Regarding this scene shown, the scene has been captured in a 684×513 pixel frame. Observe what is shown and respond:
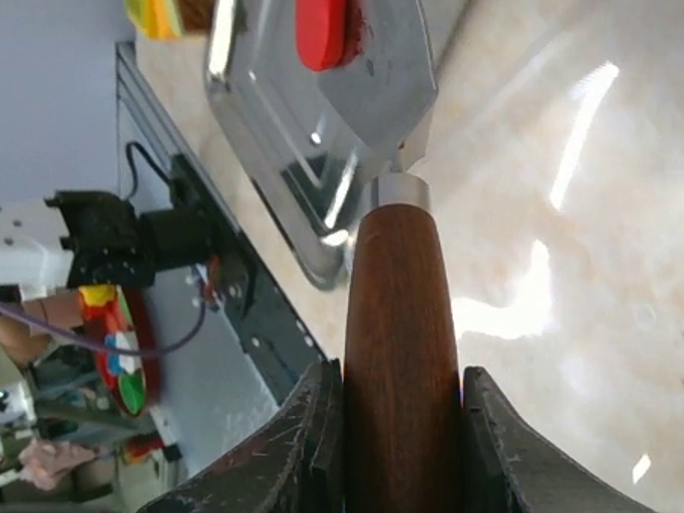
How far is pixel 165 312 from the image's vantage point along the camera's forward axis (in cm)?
90.9

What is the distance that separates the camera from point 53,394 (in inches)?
140.78

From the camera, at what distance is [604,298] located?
0.947 ft

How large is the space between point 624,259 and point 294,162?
304mm

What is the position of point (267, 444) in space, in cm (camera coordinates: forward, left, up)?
(9.8, 1.1, -2.8)

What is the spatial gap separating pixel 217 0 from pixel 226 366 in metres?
0.39

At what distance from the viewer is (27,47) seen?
0.82 m

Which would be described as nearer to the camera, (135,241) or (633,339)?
(633,339)

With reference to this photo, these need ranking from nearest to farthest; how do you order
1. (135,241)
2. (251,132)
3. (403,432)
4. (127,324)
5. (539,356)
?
(403,432) < (539,356) < (251,132) < (135,241) < (127,324)

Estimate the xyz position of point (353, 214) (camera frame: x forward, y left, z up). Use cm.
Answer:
(46.1, -0.9, 2.9)

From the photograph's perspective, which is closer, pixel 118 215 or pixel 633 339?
pixel 633 339

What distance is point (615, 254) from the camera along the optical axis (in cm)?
28.0

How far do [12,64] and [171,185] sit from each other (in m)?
0.26

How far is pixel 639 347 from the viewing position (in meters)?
0.28

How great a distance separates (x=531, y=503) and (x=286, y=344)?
1.780 ft

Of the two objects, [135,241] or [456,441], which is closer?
[456,441]

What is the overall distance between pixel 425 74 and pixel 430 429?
0.11 metres

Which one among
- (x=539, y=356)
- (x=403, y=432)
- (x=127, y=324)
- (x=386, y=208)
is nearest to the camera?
(x=403, y=432)

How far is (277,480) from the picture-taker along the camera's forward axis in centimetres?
8.3

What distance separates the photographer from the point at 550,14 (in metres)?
0.29

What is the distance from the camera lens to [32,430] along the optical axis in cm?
339.4

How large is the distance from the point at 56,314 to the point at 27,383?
198.9 cm

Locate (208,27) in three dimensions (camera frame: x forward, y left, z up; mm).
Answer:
(599, 114, 199)
